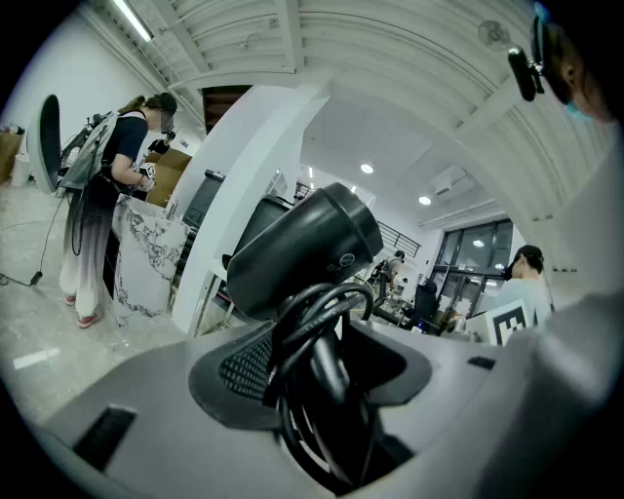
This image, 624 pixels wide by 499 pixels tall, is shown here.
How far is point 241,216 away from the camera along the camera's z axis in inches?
40.72

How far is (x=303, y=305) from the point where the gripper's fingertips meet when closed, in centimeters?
3.2

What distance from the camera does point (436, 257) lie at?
18.312 feet

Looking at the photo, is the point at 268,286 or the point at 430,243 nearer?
the point at 268,286

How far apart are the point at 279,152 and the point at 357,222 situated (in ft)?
4.14

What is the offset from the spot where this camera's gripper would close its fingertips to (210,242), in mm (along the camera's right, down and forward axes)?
(-724, -100, 809)

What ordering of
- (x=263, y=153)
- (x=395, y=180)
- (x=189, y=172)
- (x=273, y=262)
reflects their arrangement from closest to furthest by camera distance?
1. (x=273, y=262)
2. (x=263, y=153)
3. (x=189, y=172)
4. (x=395, y=180)

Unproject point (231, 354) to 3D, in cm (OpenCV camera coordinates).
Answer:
(-3.1, 4.1, 4.6)

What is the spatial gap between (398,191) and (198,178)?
7443 millimetres

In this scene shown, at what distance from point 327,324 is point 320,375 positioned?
1.21 inches

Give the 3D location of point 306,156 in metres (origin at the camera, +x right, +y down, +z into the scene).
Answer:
(-0.243, -4.331, 6.231)

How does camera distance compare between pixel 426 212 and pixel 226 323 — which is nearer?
pixel 226 323

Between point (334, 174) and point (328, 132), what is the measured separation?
191.7cm

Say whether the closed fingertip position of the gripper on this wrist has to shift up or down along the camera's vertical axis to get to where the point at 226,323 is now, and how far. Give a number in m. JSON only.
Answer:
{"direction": "down", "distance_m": 0.561}

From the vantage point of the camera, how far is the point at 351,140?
5235mm

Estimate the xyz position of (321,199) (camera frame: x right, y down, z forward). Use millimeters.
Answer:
(6, -34, 98)

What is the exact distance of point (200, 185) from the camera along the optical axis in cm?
129.4

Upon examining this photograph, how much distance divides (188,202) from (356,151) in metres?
6.52

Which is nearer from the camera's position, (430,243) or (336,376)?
(336,376)

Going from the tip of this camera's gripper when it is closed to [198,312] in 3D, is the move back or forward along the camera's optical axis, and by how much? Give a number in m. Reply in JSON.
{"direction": "forward", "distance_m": 0.540}

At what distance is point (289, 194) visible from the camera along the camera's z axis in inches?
150.63

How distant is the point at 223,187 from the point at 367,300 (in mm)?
1175

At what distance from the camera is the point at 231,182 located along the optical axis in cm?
93.1

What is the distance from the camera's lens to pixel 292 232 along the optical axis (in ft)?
0.32

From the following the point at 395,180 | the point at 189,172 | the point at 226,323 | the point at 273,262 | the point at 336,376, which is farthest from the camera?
the point at 395,180

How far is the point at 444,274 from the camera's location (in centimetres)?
487.8

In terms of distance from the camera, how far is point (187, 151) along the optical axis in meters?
2.72
